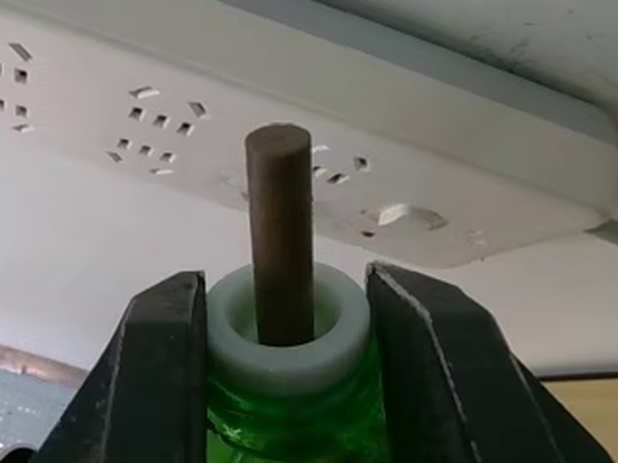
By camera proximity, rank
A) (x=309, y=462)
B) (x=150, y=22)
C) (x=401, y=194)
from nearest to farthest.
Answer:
(x=309, y=462)
(x=150, y=22)
(x=401, y=194)

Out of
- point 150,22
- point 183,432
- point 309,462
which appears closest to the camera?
point 183,432

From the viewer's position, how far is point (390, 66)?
0.16m

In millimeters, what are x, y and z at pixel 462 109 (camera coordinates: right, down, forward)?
(32, -26, 164)

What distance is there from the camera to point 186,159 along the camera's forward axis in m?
0.20

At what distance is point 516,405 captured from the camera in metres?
0.07

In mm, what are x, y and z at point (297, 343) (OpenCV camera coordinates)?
(-1, 13, 90)

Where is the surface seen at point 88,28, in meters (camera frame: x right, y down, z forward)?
(-0.043, -0.039, 0.143)

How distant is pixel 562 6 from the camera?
0.514 feet

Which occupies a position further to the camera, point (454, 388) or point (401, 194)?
point (401, 194)

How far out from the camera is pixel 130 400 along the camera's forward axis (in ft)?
0.22

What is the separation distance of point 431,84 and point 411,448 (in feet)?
0.32

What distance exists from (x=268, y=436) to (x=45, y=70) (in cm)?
10.8

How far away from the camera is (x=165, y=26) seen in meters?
0.15

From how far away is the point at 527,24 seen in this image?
16.4 centimetres

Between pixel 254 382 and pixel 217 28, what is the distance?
0.09 meters

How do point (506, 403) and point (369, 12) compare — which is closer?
point (506, 403)

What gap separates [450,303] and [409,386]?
1.0 cm

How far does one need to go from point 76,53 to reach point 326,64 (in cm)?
5.1

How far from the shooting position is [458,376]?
0.07m

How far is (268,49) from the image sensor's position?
0.15 meters

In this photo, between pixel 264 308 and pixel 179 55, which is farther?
pixel 179 55

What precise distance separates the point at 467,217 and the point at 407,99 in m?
0.05
